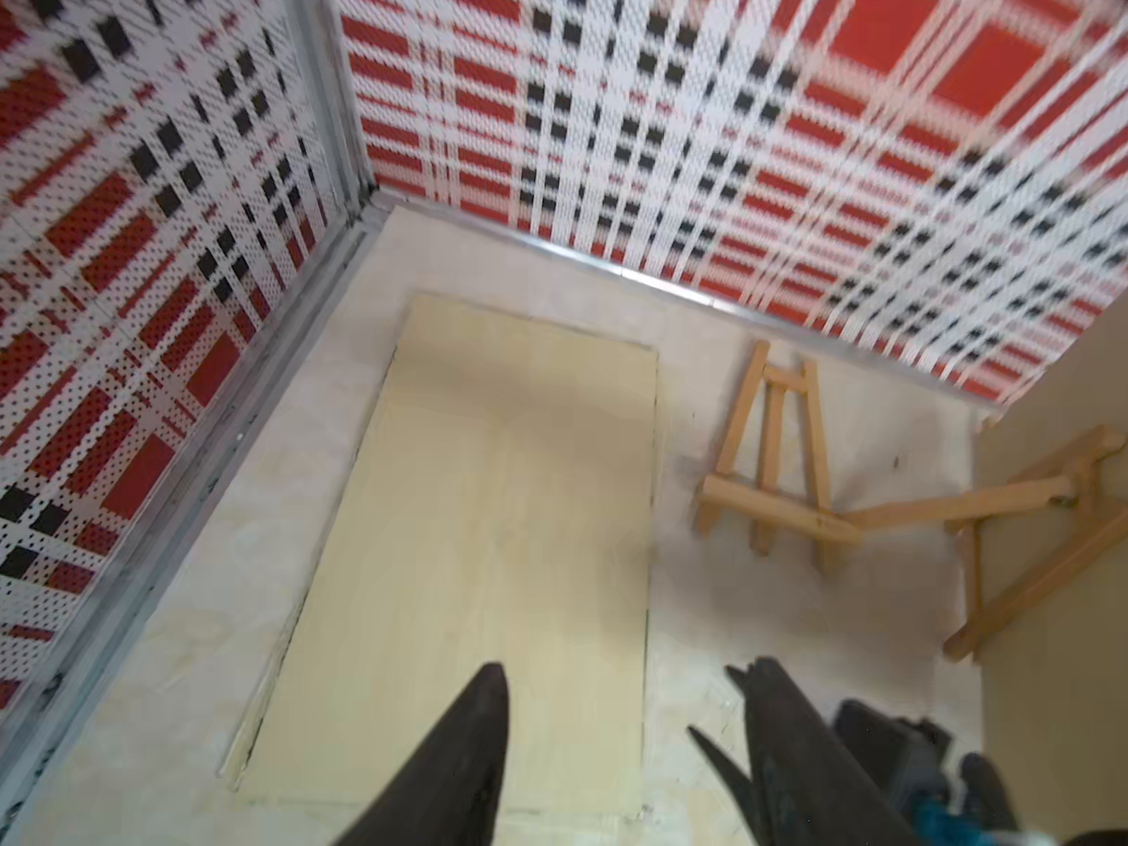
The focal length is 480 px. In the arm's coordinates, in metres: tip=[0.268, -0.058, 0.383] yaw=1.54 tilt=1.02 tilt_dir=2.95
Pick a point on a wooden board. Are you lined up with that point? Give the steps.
Wooden board: at (489, 548)
Where the gripper would land if lowered straight down: (518, 711)
Error right in the picture ≈ -0.041 m
Error up in the picture ≈ 0.127 m
Picture right, in the arm's axes = (cos(yaw), sin(yaw)) = (cos(1.54), sin(1.54)) = (0.031, 1.000)
Picture up, in the arm's axes = (-sin(yaw), cos(yaw)) = (-1.000, 0.031)
Move = error right × picture right + error up × picture up = -0.041 × (0.031, 1.000) + 0.127 × (-1.000, 0.031) = (-0.128, -0.037) m
Target = tip + move = (0.268, -0.058) + (-0.128, -0.037) = (0.140, -0.095) m
Distance to move = √((-0.128)² + (-0.037)²) = 0.133 m
Lined up (within 0.02 m)? 0.133 ≥ 0.02, so no
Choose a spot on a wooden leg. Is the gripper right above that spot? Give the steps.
Wooden leg: at (706, 518)
Where the gripper would land if lowered straight down: (518, 711)
Error right in the picture ≈ 0.186 m
Error up in the picture ≈ 0.173 m
Picture right, in the arm's axes = (cos(yaw), sin(yaw)) = (cos(1.54), sin(1.54)) = (0.031, 1.000)
Picture up, in the arm's axes = (-sin(yaw), cos(yaw)) = (-1.000, 0.031)
Move = error right × picture right + error up × picture up = 0.186 × (0.031, 1.000) + 0.173 × (-1.000, 0.031) = (-0.167, 0.191) m
Target = tip + move = (0.268, -0.058) + (-0.167, 0.191) = (0.101, 0.133) m
Distance to move = √((-0.167)² + 0.191²) = 0.254 m
Lined up (within 0.02 m)? 0.254 ≥ 0.02, so no
